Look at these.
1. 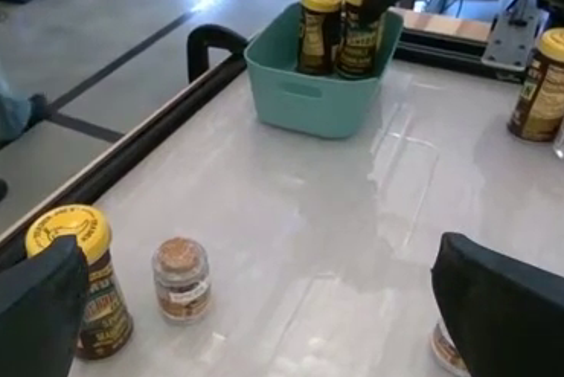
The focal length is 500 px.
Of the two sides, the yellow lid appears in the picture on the left.
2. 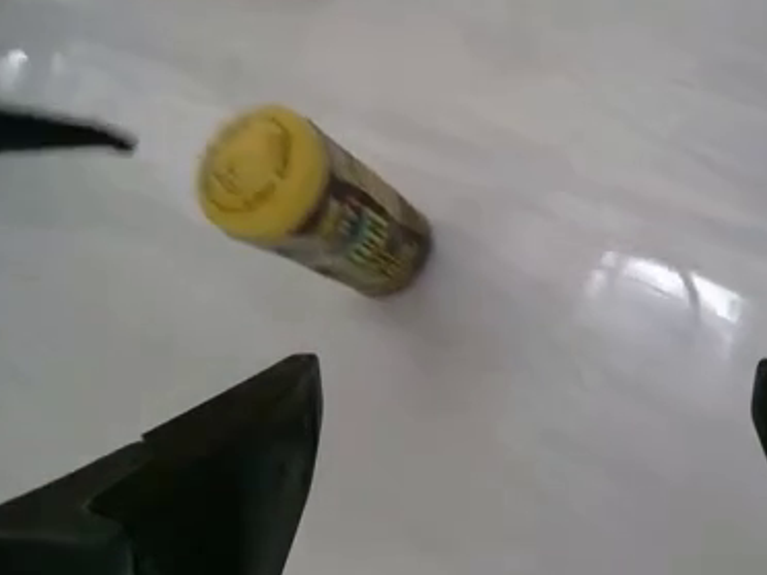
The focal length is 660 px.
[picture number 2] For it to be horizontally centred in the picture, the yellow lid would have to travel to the right.
